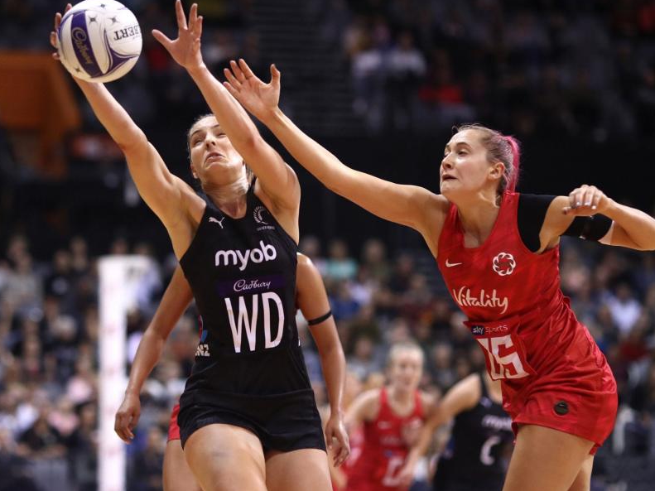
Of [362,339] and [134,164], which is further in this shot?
[362,339]

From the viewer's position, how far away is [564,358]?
17.2 ft

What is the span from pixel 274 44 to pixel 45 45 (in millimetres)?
3942

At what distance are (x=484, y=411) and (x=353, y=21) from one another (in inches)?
513

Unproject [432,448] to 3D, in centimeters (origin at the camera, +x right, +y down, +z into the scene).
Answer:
(114, 221, 1246)

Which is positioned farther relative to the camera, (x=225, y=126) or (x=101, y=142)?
(x=101, y=142)

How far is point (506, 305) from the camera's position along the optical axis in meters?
5.17

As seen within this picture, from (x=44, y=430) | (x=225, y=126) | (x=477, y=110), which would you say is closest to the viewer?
(x=225, y=126)

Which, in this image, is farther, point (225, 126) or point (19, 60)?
point (19, 60)

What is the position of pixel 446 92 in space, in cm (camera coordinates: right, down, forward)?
(197, -252, 1888)

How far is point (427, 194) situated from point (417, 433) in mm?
3862

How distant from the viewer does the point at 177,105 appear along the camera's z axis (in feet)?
57.1

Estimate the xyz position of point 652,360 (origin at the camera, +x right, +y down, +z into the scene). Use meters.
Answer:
(4.07, 1.44, 14.37)

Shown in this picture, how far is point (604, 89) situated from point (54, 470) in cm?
1366

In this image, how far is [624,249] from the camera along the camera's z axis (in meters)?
18.1

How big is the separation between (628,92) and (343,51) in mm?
5306

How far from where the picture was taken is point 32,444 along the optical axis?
39.3 feet

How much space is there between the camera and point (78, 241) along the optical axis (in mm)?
15650

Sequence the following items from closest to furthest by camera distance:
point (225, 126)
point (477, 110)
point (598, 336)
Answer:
point (225, 126) < point (598, 336) < point (477, 110)

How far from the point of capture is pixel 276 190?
17.2 feet

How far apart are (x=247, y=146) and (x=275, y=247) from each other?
50 centimetres

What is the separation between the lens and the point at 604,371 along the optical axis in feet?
17.3

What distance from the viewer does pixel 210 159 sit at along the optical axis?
17.6 feet
